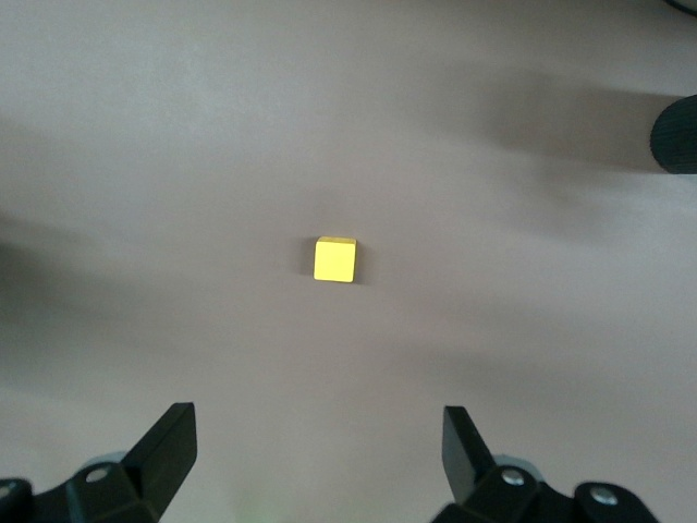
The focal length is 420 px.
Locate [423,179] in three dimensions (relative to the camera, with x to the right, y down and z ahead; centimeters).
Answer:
(9.5, -11.1, 55.7)

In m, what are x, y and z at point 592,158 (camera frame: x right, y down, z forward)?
(0.314, -0.136, 0.544)

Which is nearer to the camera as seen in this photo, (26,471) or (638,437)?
(638,437)

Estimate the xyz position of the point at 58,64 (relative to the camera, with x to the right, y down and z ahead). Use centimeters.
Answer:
(-38.2, -25.8, 54.4)

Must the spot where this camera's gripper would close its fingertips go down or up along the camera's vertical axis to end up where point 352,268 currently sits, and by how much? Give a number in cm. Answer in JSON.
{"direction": "up", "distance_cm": 5.3}

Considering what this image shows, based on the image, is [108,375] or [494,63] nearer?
[494,63]

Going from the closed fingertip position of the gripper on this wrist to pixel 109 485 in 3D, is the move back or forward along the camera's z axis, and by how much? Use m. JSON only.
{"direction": "back", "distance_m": 0.061}

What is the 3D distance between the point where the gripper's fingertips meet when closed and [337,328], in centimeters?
43.9

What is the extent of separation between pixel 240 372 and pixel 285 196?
10.47 inches

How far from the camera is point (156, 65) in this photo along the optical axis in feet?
1.773

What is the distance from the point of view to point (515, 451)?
2.060ft

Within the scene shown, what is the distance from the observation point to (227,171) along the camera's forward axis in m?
0.564

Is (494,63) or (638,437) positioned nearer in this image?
(494,63)

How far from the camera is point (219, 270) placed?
0.590 m

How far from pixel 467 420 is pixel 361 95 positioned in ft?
1.585

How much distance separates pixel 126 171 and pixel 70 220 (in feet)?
0.363

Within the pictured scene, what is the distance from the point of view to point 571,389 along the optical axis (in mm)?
606

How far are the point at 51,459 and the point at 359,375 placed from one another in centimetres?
50.9

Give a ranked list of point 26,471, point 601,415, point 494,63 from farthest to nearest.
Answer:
point 26,471
point 601,415
point 494,63

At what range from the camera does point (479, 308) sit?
588 mm

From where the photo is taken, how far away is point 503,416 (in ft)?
2.027

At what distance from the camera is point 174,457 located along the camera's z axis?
0.134m

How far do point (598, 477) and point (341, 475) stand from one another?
0.389 meters

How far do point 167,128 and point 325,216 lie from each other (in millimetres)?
239

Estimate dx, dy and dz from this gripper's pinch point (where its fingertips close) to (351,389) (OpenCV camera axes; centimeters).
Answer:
(1.1, 12.6, 45.4)

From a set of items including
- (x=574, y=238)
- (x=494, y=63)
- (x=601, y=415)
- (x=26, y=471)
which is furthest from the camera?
(x=26, y=471)

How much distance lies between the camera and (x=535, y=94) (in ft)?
1.743
